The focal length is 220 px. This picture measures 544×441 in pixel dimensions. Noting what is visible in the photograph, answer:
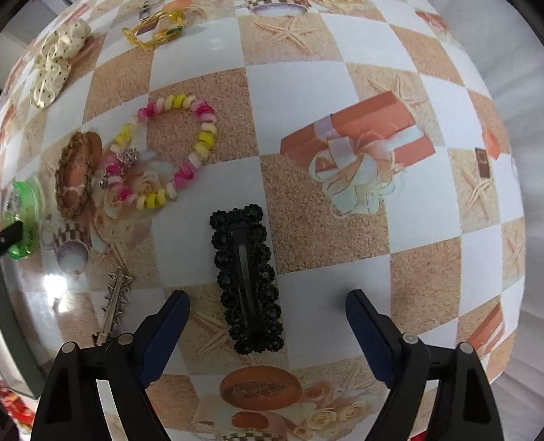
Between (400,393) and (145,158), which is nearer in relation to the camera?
(400,393)

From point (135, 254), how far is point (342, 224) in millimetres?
118

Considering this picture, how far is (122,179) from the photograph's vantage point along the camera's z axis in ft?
0.354

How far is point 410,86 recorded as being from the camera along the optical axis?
0.118m

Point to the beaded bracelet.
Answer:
[164,155]

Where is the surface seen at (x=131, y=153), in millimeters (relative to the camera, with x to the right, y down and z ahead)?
(-84, -42, 112)

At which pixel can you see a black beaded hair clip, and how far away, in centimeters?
(247, 280), 10.4 centimeters

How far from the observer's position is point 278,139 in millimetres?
116

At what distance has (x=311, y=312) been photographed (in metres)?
0.113

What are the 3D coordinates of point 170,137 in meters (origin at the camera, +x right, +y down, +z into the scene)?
(-0.059, -0.049, 0.115)

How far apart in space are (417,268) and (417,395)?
3.62 inches

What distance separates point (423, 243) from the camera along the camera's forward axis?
115mm

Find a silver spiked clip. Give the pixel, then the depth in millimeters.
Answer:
(115,303), 108 millimeters

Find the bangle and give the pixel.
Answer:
(24, 218)

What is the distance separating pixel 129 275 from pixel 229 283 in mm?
66

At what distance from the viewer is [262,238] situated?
10.9cm

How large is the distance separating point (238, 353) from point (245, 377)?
0.063 ft

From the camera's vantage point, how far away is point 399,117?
0.117 meters

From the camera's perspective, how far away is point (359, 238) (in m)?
0.115
